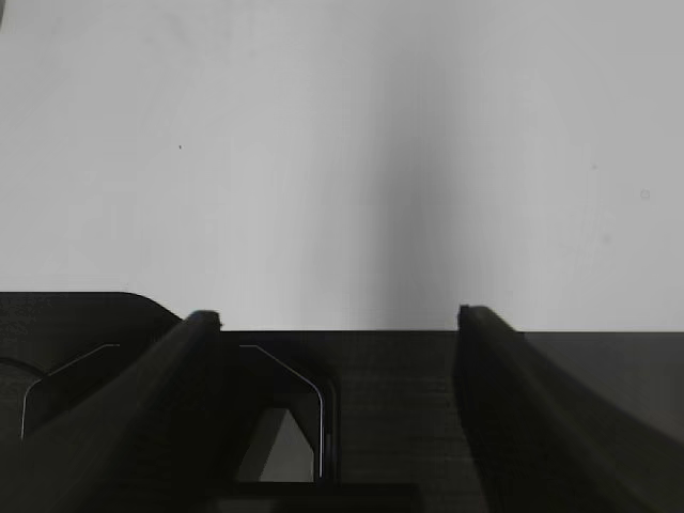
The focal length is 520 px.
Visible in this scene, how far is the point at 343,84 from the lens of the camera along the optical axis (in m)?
0.337

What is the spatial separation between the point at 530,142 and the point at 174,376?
0.295 meters

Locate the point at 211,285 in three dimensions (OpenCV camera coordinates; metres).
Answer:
(-0.083, 0.030, 0.328)

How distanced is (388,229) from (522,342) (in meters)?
0.231

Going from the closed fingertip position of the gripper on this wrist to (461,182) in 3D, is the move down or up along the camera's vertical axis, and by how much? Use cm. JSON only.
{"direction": "up", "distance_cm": 6.0}

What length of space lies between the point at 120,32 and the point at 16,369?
38.76 inches

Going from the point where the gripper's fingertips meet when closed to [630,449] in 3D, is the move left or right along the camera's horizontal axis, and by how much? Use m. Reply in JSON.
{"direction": "right", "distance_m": 0.038}

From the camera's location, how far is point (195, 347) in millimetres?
100

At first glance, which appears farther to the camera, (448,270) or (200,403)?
(448,270)

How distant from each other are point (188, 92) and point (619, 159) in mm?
275

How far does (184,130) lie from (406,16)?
0.526 feet

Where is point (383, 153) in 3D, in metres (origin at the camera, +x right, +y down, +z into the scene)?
(0.025, -0.053, 0.333)

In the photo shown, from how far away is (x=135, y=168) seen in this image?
33.4 centimetres

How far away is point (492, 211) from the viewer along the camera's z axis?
0.329 metres

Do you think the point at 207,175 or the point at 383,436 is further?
the point at 383,436

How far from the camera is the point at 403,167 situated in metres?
0.332

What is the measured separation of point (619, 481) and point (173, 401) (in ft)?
0.221

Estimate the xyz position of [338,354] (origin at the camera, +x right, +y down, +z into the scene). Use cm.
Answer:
(-1.2, 23.3, 104.5)

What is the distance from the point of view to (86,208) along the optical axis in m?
0.333

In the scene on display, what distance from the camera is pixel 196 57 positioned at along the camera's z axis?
339 millimetres

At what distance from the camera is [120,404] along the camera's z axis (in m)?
0.080

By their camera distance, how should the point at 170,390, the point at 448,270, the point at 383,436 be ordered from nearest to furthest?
the point at 170,390 < the point at 448,270 < the point at 383,436

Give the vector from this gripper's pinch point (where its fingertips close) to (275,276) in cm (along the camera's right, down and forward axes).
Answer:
(-4.2, -0.1, 20.7)

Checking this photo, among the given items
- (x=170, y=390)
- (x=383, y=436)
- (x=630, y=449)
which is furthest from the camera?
(x=383, y=436)

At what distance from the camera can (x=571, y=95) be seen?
0.334 metres

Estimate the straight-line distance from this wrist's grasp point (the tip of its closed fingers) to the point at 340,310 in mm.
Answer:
206
